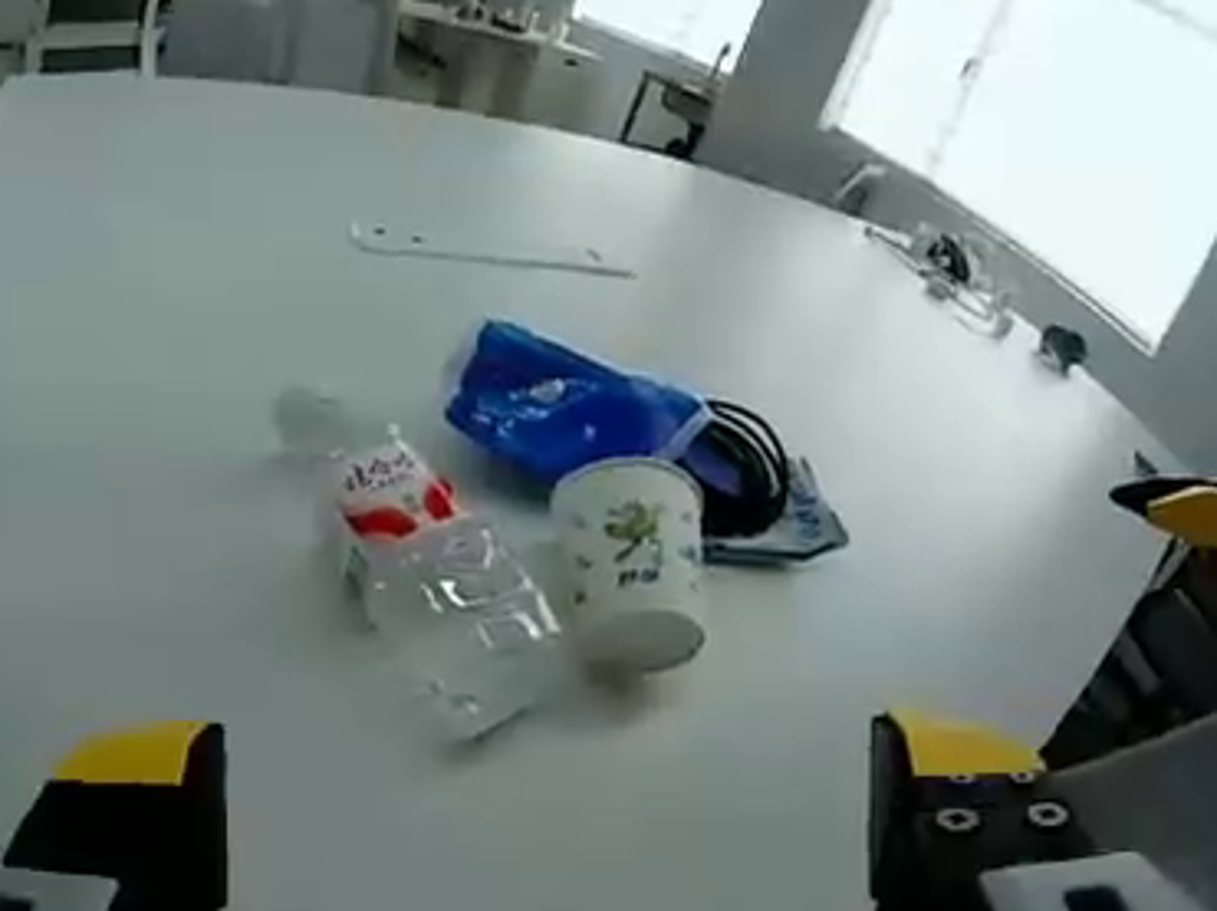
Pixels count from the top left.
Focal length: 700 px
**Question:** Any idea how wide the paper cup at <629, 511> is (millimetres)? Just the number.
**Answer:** 58

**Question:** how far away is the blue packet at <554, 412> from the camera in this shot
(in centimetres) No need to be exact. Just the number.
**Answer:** 37

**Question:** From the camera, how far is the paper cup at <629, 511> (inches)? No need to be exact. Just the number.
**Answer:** 12

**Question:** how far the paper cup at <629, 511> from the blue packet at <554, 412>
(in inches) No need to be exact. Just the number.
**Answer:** 4

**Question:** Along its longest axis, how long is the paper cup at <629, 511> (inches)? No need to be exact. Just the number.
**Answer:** 4

